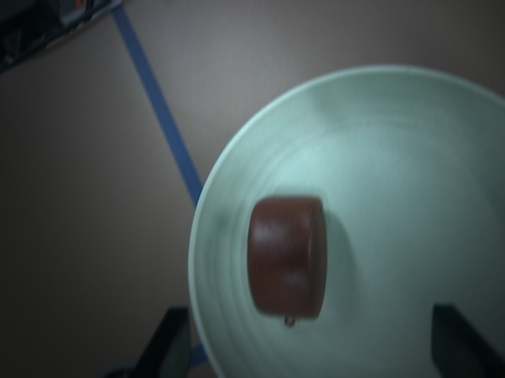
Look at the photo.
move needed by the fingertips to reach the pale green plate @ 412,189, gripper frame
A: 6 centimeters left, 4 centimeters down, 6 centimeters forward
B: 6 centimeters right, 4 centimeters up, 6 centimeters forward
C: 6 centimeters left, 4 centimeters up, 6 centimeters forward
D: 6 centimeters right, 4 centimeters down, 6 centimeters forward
B: 6 centimeters right, 4 centimeters up, 6 centimeters forward
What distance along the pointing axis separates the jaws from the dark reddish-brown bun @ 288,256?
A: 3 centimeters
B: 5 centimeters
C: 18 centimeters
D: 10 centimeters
A: 3 centimeters
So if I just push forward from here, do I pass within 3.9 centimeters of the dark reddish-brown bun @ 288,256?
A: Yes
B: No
A: Yes
